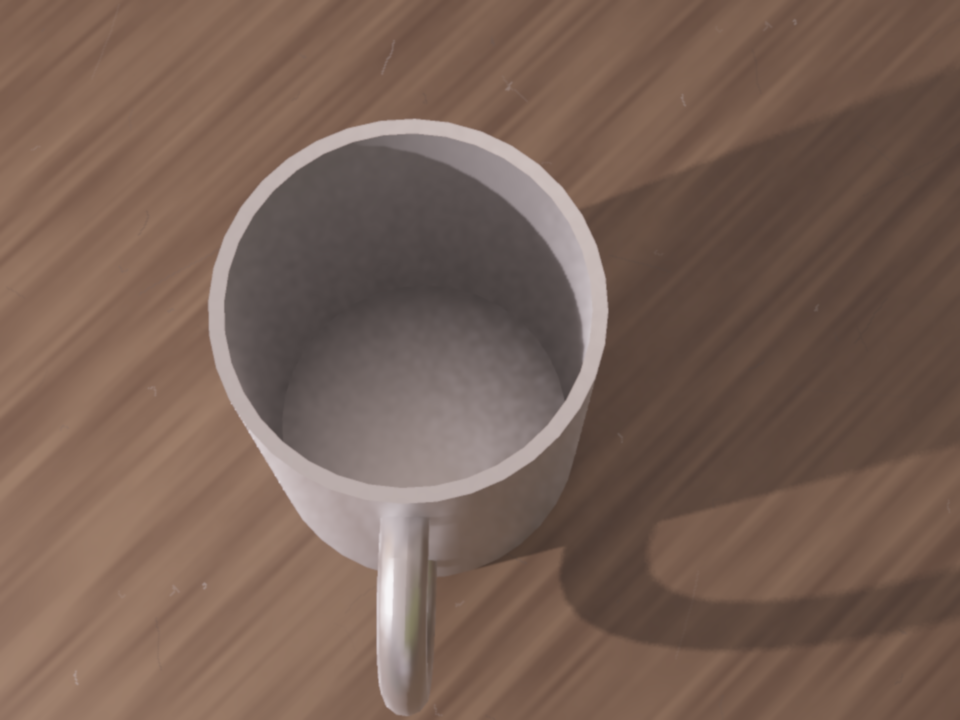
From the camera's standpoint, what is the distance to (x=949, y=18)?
48.0 cm

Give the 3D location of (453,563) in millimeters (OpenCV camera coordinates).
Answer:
(-6, 48, 423)

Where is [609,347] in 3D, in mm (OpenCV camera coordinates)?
(33, -3, 457)

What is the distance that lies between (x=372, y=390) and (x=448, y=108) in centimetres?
8.0

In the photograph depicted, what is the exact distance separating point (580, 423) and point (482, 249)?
2.48 inches

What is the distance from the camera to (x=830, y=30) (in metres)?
0.479

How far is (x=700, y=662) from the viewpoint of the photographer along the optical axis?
437 millimetres

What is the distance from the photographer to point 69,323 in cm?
45.8

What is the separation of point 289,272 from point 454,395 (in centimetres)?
7.0

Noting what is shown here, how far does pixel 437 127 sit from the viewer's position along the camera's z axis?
0.355m

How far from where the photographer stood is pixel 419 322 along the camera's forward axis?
454mm

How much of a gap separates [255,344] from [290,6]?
0.128 metres

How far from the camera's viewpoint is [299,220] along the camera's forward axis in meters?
0.377

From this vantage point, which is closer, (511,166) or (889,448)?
(511,166)

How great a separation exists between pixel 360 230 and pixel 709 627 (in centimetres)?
13.2

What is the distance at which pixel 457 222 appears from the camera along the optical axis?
0.404 m

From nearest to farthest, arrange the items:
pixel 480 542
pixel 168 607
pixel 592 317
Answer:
pixel 592 317 < pixel 480 542 < pixel 168 607

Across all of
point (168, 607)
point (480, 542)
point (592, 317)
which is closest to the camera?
point (592, 317)

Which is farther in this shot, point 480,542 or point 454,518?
point 480,542

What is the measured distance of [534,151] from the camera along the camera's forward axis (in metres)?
0.470

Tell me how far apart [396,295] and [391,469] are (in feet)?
0.148

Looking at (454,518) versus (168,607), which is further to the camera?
(168,607)

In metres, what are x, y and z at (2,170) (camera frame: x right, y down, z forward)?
(-0.126, -0.050, 0.469)
